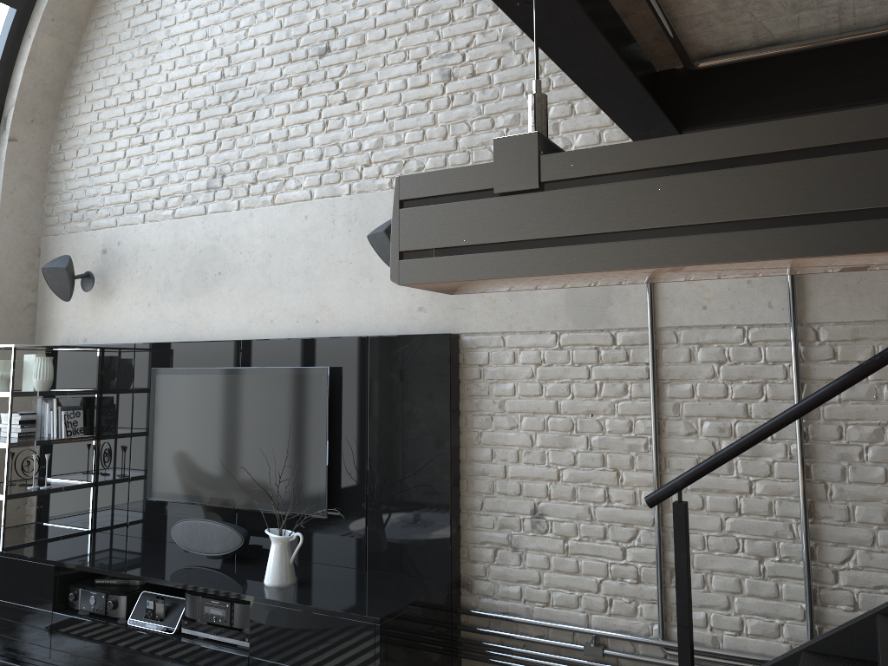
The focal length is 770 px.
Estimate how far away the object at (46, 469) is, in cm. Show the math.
Opposite edges: (46, 453), (44, 486)
Actual span ≈ 19.9 cm
Apparent span = √((46 - 44)² + (486 - 453)²) = 33 px
Depth = focal length · actual span / apparent span = 770 · 19.9 / 33 = 464.3 cm
